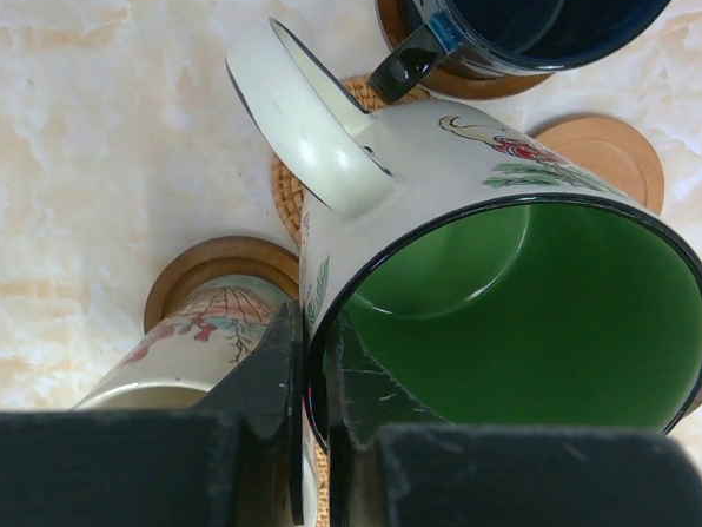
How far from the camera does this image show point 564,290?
177 millimetres

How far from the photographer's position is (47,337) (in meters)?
0.30

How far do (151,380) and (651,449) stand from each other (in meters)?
0.15

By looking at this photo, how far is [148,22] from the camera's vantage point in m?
0.25

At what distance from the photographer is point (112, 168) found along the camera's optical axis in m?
0.27

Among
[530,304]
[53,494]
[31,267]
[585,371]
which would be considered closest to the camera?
[53,494]

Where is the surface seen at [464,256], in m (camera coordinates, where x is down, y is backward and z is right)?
(-0.003, -0.195, 0.042)

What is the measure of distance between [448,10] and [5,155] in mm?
246

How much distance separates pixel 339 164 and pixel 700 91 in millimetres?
251

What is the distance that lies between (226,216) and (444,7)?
0.16m

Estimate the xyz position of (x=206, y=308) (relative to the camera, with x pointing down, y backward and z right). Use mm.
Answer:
(20, -219, -63)

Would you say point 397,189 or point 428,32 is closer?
point 397,189

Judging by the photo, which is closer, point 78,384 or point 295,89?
point 295,89

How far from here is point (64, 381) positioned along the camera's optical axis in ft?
1.01

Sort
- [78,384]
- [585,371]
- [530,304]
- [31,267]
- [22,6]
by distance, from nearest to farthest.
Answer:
[585,371] → [530,304] → [22,6] → [31,267] → [78,384]

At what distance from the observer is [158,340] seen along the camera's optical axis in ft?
0.61

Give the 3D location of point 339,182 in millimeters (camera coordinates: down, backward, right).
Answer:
(-19, -122, -3)

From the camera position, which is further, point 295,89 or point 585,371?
point 585,371

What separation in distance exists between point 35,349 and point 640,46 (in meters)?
0.38

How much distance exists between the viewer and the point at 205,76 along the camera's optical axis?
0.26 meters

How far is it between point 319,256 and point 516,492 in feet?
0.34

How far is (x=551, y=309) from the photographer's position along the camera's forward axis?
0.18m

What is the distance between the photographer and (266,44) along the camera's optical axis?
0.398 feet
